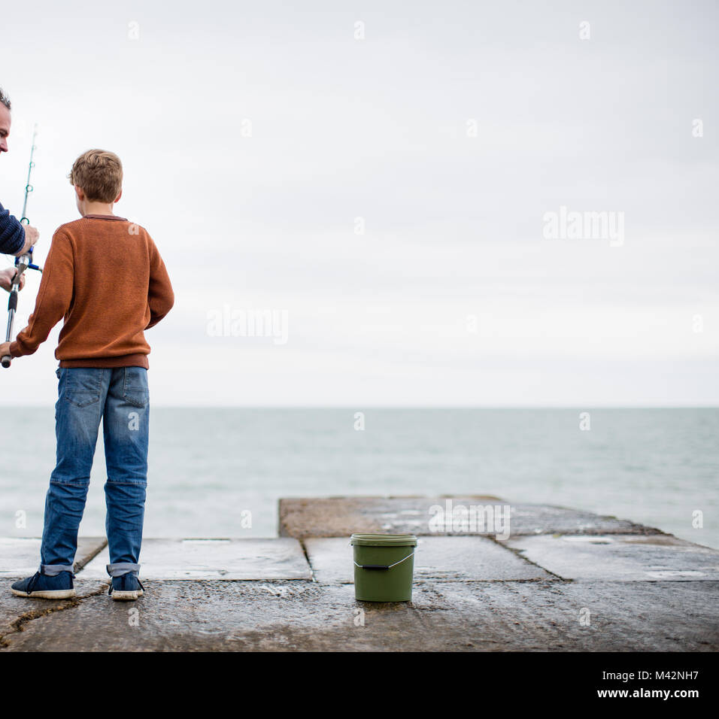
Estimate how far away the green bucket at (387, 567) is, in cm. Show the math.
Opposite edges: (383, 533), (383, 602)
Real size: about 27.7 cm
Size in pixels = 602 - 533 = 69 px
Focal length: about 770 px
Depth = focal length * real size / size in pixels = 770 * 27.7 / 69 = 309.1 cm
